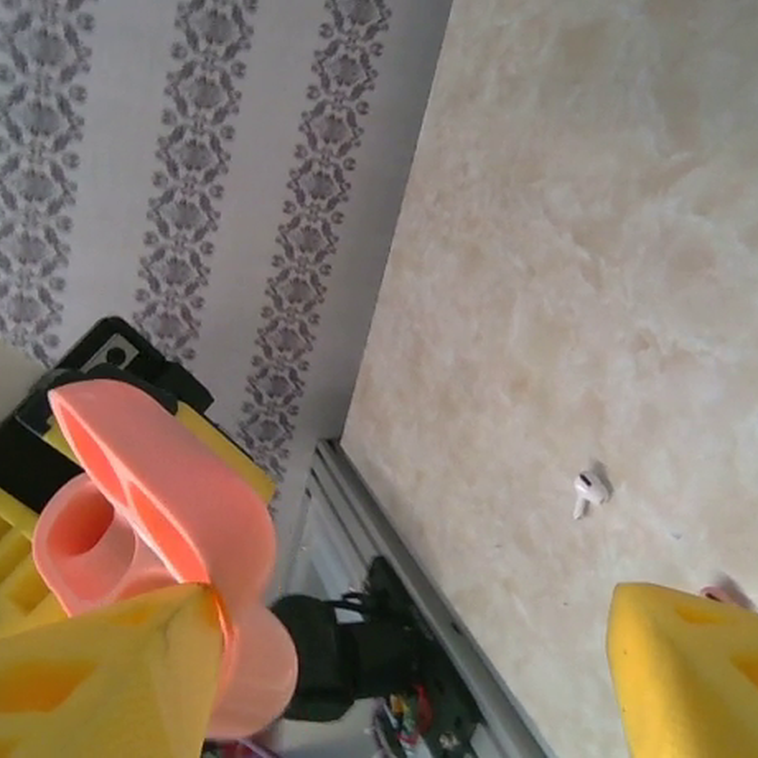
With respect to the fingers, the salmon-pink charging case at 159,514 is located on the left.
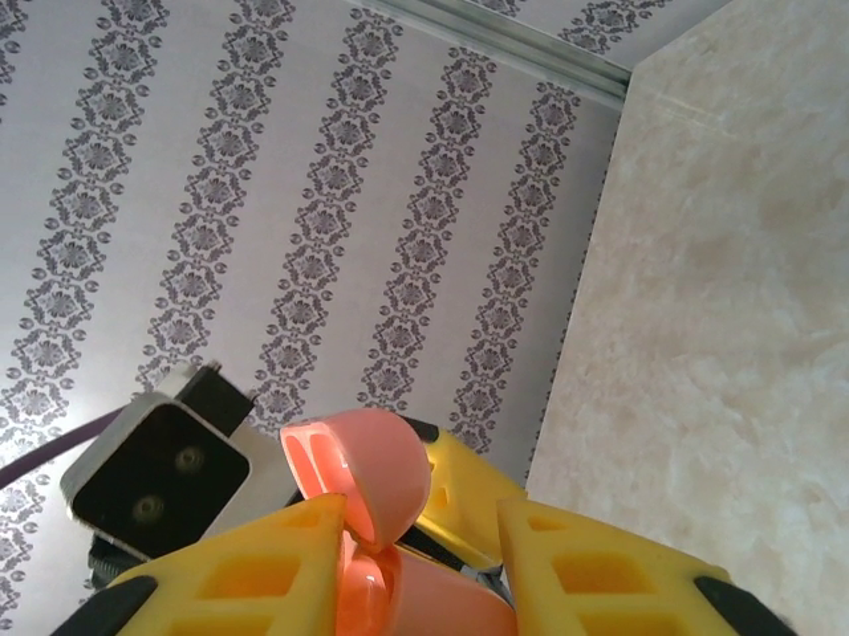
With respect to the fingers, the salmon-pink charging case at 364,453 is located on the left.
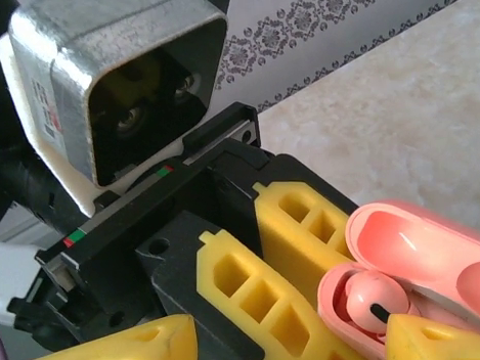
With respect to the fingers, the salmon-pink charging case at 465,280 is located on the right.
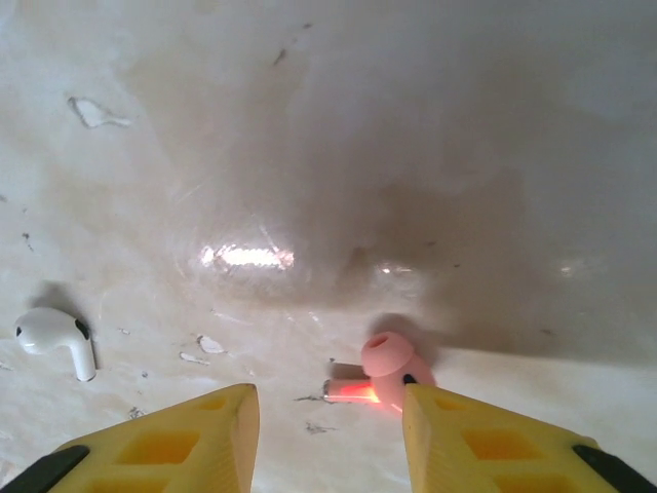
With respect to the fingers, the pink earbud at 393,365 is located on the right.
